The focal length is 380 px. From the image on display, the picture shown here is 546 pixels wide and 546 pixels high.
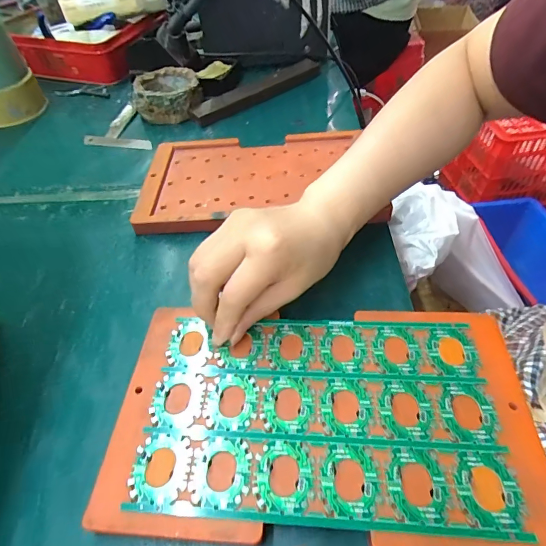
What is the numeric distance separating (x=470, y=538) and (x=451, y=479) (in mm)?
25

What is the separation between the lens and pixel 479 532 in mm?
182

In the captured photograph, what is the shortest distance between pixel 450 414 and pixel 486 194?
3.522ft

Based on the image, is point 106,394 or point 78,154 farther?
point 78,154

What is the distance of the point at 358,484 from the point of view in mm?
201

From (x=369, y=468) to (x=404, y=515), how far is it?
0.084ft

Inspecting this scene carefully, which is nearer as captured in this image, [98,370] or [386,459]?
[386,459]

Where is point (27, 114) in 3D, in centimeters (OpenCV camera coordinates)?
(-33.1, -21.4, 51.5)

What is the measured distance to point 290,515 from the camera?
19.3 cm

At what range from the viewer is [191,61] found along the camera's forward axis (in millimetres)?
545

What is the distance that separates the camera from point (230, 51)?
1.861 feet

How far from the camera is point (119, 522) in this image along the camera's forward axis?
0.20 m

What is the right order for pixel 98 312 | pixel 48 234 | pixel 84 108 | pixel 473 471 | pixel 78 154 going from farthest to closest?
pixel 84 108
pixel 78 154
pixel 48 234
pixel 98 312
pixel 473 471

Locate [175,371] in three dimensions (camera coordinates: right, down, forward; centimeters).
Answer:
(-6.4, 6.4, 25.0)

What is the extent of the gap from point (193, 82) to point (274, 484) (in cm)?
47.3

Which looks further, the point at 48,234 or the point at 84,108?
the point at 84,108

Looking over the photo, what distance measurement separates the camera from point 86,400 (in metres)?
0.26

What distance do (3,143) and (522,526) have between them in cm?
61.6

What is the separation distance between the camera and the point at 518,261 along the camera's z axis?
1.09 m

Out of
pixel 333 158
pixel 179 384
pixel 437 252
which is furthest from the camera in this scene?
pixel 437 252

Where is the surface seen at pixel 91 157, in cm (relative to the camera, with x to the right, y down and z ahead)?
(-21.5, -13.6, 45.1)

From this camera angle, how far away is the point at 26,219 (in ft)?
1.25

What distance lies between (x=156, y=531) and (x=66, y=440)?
8.3cm
